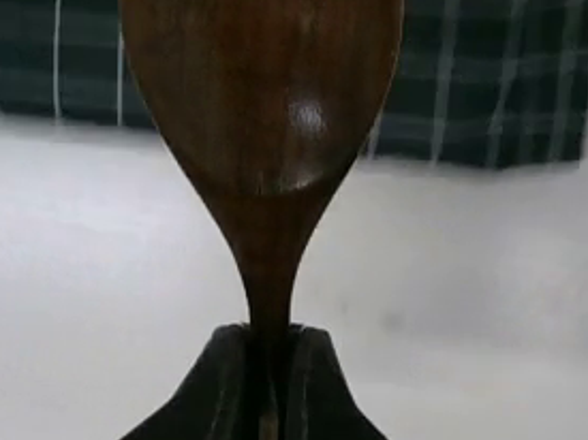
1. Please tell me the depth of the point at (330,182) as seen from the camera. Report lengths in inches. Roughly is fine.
About 4 in.
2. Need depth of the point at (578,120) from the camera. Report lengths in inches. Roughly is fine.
About 9 in.
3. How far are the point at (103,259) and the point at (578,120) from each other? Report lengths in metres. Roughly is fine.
Around 0.15 m, point to point.
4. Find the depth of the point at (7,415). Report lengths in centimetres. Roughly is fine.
Approximately 29 cm.
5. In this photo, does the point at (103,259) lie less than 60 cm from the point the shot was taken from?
Yes.
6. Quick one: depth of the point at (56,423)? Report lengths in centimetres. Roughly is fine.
Looks like 29 cm.
